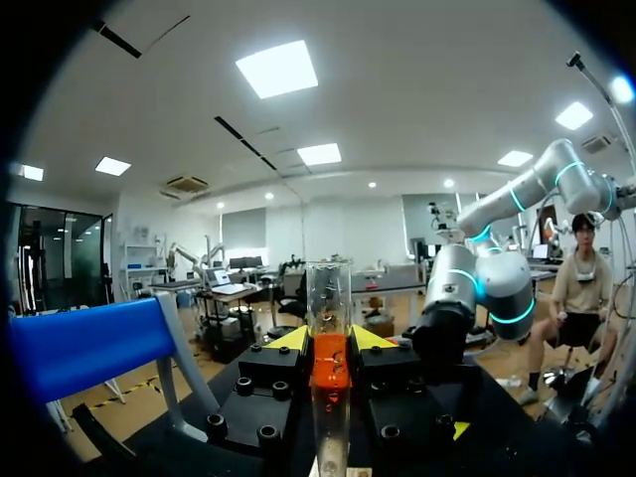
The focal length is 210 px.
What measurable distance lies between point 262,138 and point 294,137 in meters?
0.425

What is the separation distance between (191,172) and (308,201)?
3.137m

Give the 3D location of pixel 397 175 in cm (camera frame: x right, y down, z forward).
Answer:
(133.9, -143.9, 381.6)

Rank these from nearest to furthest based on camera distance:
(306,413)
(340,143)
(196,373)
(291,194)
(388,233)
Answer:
(196,373)
(306,413)
(340,143)
(291,194)
(388,233)

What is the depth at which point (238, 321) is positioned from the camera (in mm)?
2392

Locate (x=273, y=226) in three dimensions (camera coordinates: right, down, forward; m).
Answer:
(-1.484, -0.618, 5.581)

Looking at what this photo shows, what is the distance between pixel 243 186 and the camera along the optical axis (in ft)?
12.981

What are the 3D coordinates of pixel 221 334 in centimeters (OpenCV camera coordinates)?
(-119.9, 95.6, 200.5)

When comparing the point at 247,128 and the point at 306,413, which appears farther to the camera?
the point at 247,128

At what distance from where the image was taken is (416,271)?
476.6 cm

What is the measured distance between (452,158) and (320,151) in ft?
7.698

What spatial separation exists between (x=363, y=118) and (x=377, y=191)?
2.877 meters

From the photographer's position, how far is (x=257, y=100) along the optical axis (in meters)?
1.656

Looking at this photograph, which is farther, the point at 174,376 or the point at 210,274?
the point at 210,274

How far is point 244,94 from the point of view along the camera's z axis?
4.978 ft

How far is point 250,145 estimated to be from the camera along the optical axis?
2.540 meters

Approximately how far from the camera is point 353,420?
290 mm

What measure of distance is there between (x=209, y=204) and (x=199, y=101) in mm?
3583

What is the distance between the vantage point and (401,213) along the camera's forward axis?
204.67 inches

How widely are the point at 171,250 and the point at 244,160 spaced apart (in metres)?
1.777

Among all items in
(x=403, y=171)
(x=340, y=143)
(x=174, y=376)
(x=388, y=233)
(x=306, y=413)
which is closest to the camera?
(x=306, y=413)

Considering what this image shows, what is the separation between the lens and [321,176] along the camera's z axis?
380.3 centimetres

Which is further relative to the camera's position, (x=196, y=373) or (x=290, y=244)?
(x=290, y=244)
